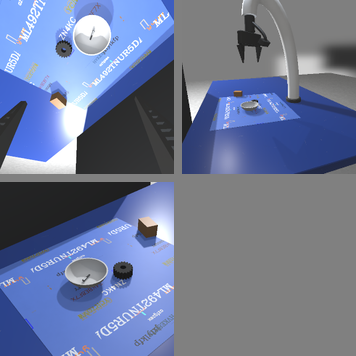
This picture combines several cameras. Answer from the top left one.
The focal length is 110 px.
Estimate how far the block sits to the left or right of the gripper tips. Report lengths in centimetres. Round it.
left by 10

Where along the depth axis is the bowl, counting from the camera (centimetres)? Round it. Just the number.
29

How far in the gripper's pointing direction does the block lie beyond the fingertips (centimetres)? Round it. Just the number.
20

